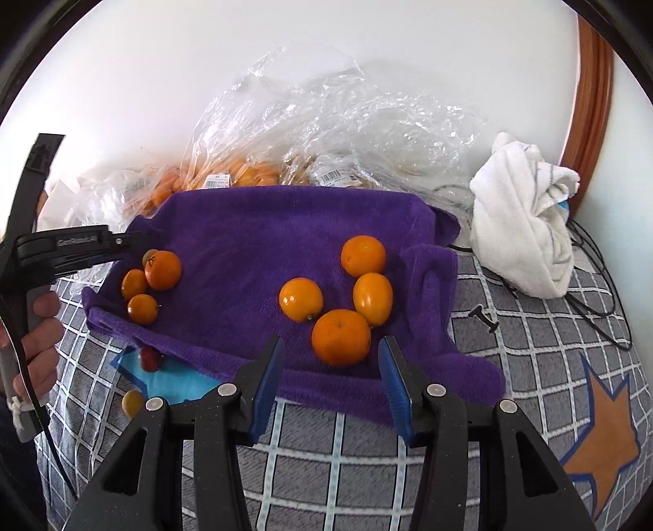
[request] Is distance camera to the point at (317, 128) smaller than 200 mm? Return JSON.
[reply] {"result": false}
[request] Ranking the point at (449, 299) and the point at (460, 456) by distance from the camera, which comes out farther? Return JSON.
[reply] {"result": "point at (449, 299)"}
[request] depth from camera for the point at (309, 485)
Answer in millimetres. Return JSON.
[reply] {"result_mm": 121}
[request] What's the length of the vector from the point at (317, 128) to the point at (414, 307)? Answer in millimetres. Return JSON.
[reply] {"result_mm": 278}
[request] The point at (414, 307) is how far from the camera? Answer in millimetres. Return JSON.
[reply] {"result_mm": 182}
[request] Okay, the point at (196, 470) versus the point at (437, 314): which one's closer to the camera? Return JSON.
[reply] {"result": "point at (196, 470)"}
[request] Find the distance between the point at (460, 456) and the point at (309, 485). Answer in millimetres. Return JSON.
[reply] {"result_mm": 125}
